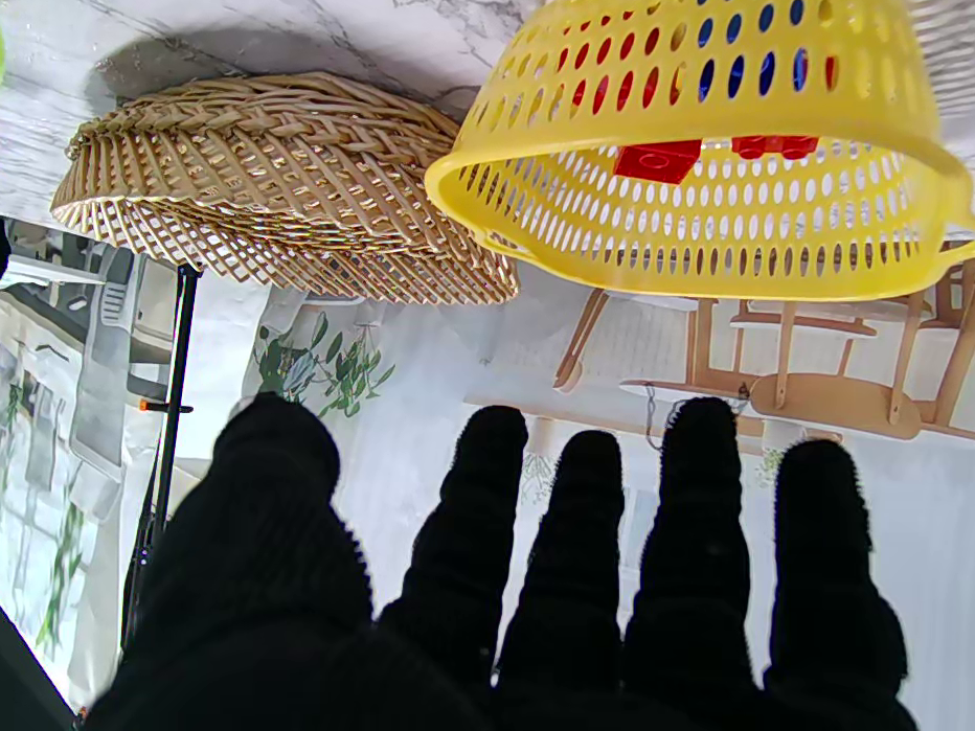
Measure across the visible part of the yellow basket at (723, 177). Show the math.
True size ≈ 12.4 cm
Opposite edges: (456, 140), (939, 140)
Size in the image = 939 − 456 = 483 px
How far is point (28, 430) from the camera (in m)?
1.995
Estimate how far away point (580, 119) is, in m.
0.146
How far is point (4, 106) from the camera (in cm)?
36.3
